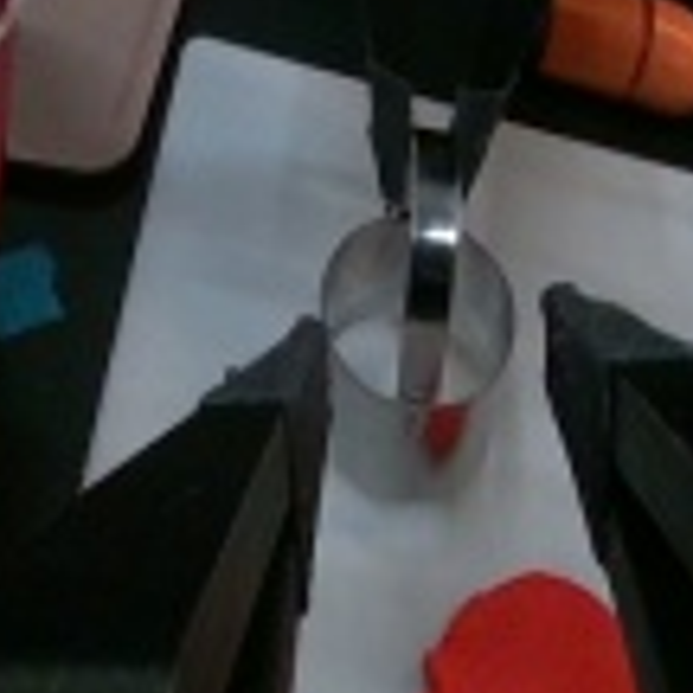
- For this image, determine the depth of the spot at [567, 516].
A. 66.9 centimeters B. 145.7 centimeters C. 30.7 centimeters D. 317.3 centimeters
- C
- What is the true 3D distance from the orange toy seen at [625, 35] to the spot at [291, 638]?
A. 31.2 centimeters B. 17.8 centimeters
- A
- Checking: how far is the orange toy seen at [625, 35] from my camera right now?
A. 38.7 centimeters B. 69.3 centimeters
- A
- Tell me which of the spot at [99, 195] and the spot at [291, 638] is more distant from the lens.
A. the spot at [291, 638] B. the spot at [99, 195]
- B
- How far is the spot at [343, 253] located from the spot at [253, 150]?
A. 7.7 centimeters B. 4.6 centimeters C. 12.8 centimeters
- A
- Please estimate how far the spot at [144, 555] lies from the spot at [567, 375].
A. 6.8 centimeters B. 31.0 centimeters C. 66.1 centimeters D. 14.5 centimeters
- A
- Tell me the distance from the camera to the spot at [567, 375].
A. 8.1 centimeters B. 13.6 centimeters C. 2.9 centimeters D. 4.9 centimeters
- B
